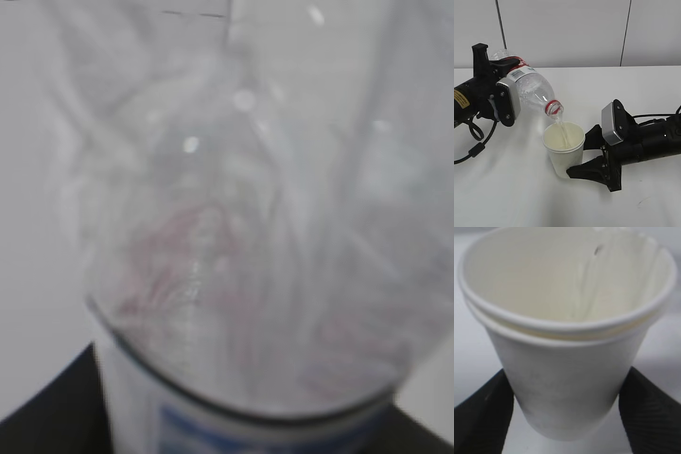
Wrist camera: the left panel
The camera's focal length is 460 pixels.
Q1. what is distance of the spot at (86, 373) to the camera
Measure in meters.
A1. 0.085 meters

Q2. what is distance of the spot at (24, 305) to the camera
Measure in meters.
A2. 0.346 meters

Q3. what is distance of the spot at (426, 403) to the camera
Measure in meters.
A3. 0.311 meters

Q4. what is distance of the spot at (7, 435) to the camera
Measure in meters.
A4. 0.067 meters

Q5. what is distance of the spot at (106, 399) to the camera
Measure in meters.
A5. 0.078 meters

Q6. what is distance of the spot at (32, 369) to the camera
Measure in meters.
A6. 0.355 meters

